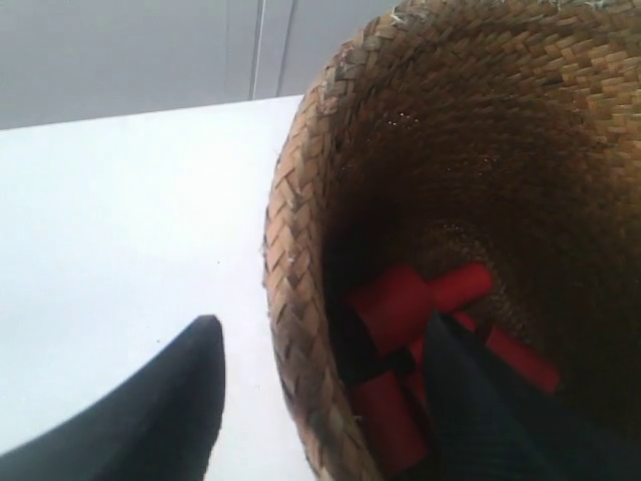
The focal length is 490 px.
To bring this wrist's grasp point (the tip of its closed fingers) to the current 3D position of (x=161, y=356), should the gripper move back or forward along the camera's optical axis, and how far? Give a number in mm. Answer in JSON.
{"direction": "back", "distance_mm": 25}

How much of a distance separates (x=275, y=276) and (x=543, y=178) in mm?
244

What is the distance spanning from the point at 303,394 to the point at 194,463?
1.15 inches

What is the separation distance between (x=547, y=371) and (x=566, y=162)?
14.7cm

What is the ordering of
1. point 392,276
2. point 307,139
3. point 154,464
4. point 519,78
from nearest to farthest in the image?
point 154,464 < point 307,139 < point 519,78 < point 392,276

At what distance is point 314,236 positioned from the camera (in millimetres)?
145

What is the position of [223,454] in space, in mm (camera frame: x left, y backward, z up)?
(63, -333, -158)

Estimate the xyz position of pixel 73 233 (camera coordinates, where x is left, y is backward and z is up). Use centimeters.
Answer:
(18.6, -37.7, -1.2)

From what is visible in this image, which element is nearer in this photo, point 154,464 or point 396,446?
point 154,464

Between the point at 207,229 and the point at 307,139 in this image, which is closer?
the point at 307,139

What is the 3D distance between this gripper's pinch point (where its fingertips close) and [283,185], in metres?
0.049

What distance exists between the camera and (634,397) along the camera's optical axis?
0.295m

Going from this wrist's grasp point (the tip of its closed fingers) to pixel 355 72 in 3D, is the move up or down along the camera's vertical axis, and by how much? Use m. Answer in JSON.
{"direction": "up", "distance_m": 0.082}

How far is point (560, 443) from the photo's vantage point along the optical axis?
67 millimetres

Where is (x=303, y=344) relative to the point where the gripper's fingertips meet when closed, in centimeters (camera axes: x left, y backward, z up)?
(0.5, -0.8, -0.1)

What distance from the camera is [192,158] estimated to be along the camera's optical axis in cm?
42.5

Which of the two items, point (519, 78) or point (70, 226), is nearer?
point (519, 78)

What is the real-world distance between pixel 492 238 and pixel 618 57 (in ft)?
0.619

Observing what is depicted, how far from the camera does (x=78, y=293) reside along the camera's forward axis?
1.177 ft

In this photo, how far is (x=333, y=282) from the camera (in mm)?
378

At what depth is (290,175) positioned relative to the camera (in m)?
0.145

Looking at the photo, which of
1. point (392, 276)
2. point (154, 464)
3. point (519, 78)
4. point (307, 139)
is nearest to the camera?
point (154, 464)

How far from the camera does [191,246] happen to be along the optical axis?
0.390 meters

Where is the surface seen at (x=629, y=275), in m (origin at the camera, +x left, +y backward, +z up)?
(-0.188, -0.301, -0.034)

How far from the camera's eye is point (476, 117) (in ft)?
0.897

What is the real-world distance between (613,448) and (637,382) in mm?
282

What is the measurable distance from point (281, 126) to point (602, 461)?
0.417 meters
